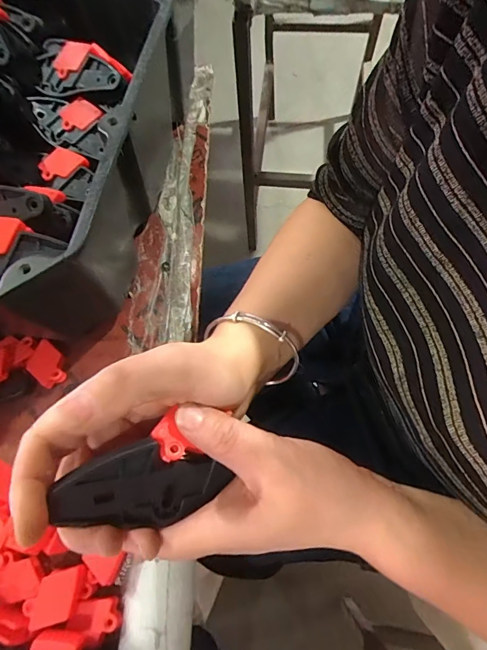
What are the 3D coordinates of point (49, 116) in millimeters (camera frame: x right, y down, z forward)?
(-190, -203, 388)

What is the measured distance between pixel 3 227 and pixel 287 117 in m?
1.487

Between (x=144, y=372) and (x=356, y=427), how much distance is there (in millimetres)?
344

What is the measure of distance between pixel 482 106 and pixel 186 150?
35.1cm

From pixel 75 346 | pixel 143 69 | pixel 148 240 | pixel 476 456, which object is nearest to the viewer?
pixel 476 456

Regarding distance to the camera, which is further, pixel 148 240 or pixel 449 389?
pixel 148 240

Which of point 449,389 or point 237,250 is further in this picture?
point 237,250

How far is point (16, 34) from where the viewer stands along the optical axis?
0.403 meters

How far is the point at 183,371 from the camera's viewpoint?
190 millimetres

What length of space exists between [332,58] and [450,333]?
1.604 meters

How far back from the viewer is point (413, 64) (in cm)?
20.7

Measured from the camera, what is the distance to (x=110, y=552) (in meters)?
0.178

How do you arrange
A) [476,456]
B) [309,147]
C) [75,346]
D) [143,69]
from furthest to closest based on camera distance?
1. [309,147]
2. [75,346]
3. [143,69]
4. [476,456]

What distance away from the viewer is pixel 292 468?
0.630ft

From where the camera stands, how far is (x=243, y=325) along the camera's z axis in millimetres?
247

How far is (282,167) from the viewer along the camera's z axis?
135.5 centimetres

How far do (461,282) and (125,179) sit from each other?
289 millimetres

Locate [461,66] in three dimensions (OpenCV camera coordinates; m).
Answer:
(0.099, -0.117, 0.180)

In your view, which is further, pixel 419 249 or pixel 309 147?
pixel 309 147

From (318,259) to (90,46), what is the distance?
11.64 inches

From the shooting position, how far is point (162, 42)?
12.13 inches

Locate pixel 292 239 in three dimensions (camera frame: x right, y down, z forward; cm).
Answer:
(3.8, -6.7, 31.2)

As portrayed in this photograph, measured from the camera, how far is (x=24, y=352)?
36.3cm
